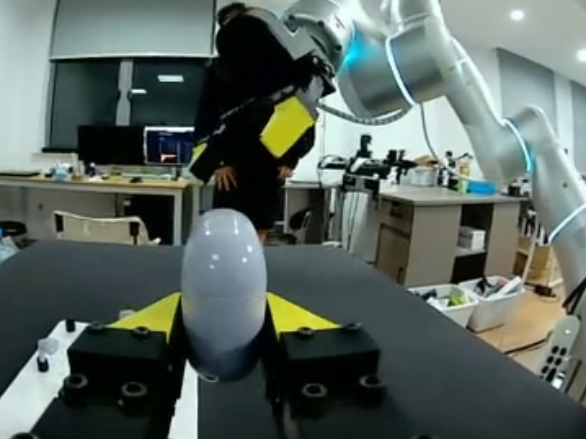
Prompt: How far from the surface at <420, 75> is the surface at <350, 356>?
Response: About 397 mm

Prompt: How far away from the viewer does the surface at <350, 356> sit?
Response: About 82 mm

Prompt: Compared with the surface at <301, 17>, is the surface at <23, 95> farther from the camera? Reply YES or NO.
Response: YES

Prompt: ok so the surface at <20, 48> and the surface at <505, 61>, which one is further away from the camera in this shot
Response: The surface at <505, 61>

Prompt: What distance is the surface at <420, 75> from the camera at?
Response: About 386 mm

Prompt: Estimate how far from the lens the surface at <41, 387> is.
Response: About 203 mm

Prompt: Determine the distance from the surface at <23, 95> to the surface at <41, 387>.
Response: About 3352 mm

